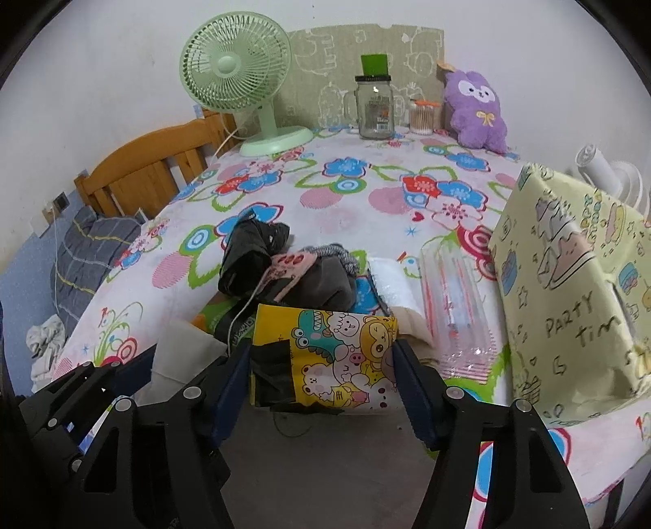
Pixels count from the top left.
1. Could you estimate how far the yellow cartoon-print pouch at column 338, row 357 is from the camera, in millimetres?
It's 110 millimetres away.
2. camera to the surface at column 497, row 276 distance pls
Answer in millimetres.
It's roughly 172 millimetres from the lens.
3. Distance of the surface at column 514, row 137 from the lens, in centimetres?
Roughly 44.9 centimetres from the viewpoint.
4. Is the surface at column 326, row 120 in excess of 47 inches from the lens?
nope
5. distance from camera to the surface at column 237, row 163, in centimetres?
45.1 centimetres from the camera.
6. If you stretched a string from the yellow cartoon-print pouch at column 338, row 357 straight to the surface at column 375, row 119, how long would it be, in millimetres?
That's roughly 465 millimetres.
